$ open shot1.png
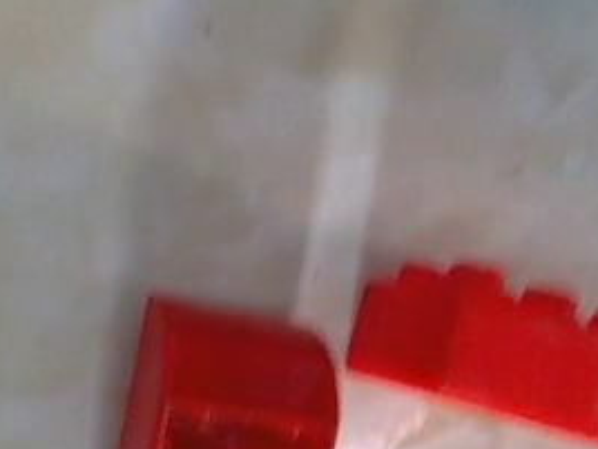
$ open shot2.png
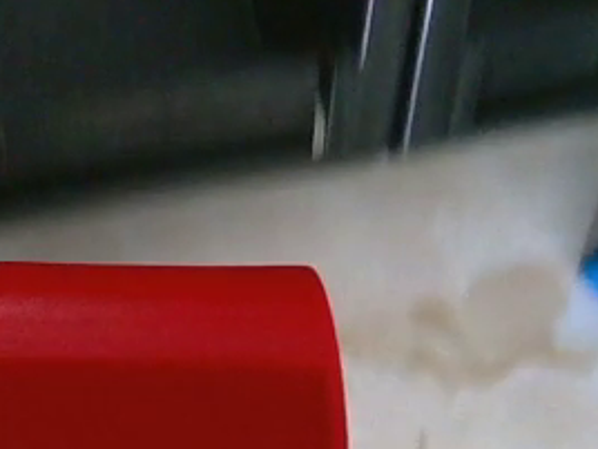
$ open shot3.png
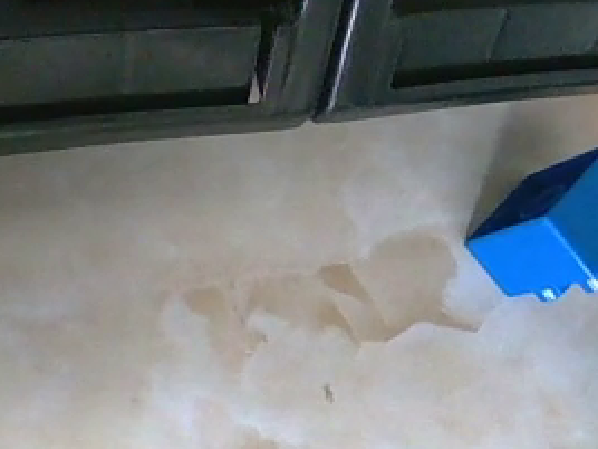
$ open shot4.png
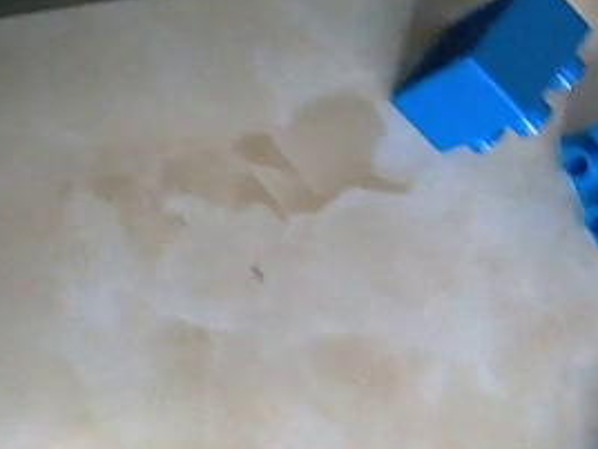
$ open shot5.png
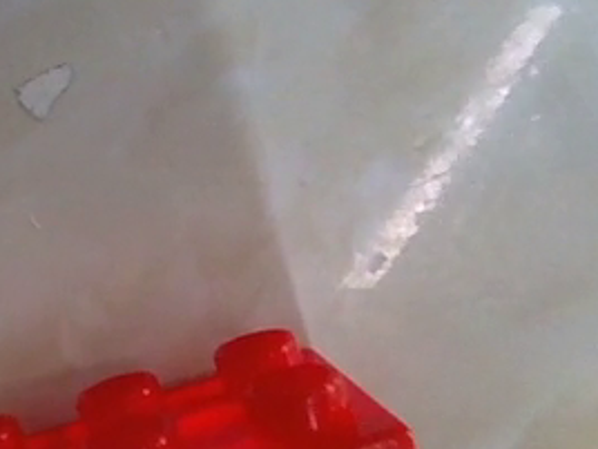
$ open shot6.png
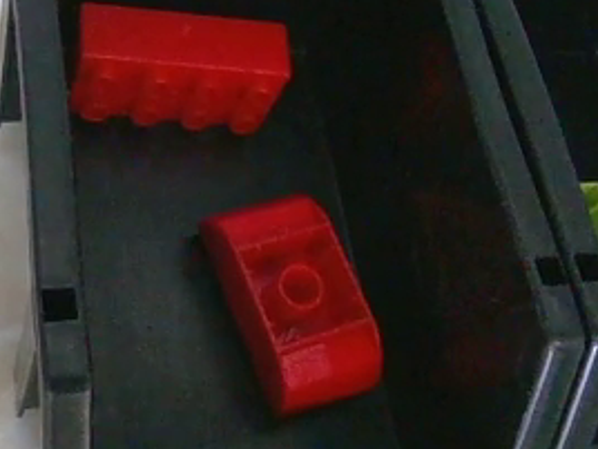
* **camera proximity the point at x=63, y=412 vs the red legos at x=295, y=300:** the point at x=63, y=412
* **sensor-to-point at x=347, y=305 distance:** 256 mm
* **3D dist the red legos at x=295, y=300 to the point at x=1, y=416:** 89 mm
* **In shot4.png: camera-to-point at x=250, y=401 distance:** 195 mm
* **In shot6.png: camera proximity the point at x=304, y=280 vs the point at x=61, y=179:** the point at x=61, y=179
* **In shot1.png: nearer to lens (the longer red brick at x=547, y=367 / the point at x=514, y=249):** the longer red brick at x=547, y=367
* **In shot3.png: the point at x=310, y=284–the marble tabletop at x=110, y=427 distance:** 62 mm
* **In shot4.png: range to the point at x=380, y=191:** 220 mm
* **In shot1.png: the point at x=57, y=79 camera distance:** 153 mm
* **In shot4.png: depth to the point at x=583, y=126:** 252 mm
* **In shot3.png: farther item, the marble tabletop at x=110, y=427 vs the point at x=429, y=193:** the point at x=429, y=193
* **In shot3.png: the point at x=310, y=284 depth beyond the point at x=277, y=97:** 33 mm
